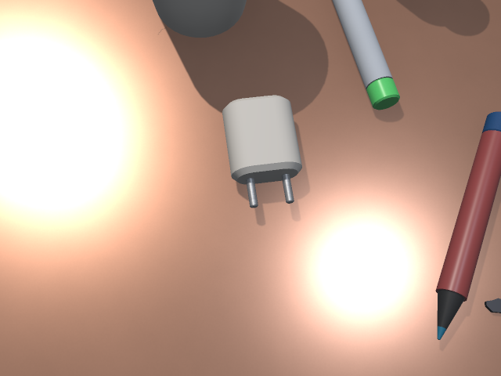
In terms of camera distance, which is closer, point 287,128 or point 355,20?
point 287,128

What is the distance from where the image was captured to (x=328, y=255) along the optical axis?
32.9 centimetres

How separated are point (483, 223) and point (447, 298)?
45mm

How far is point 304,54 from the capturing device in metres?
0.372

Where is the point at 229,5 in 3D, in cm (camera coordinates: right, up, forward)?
(-1.1, 10.1, 34.7)

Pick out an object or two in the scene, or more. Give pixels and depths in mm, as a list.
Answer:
- charger [261, 143]: 325 mm

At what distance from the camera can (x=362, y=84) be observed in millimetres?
366

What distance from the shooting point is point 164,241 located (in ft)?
1.077

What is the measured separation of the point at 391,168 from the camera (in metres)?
0.348

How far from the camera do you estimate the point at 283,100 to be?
337 millimetres

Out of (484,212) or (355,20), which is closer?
(484,212)

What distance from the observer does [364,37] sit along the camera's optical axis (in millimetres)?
359

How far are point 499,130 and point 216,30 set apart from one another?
16.9 centimetres

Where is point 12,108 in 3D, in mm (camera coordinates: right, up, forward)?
(-133, 44, 351)

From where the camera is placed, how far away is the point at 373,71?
352mm

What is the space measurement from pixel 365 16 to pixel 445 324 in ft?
0.584

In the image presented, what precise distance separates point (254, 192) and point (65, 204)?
10.1 centimetres

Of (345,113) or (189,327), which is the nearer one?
(189,327)
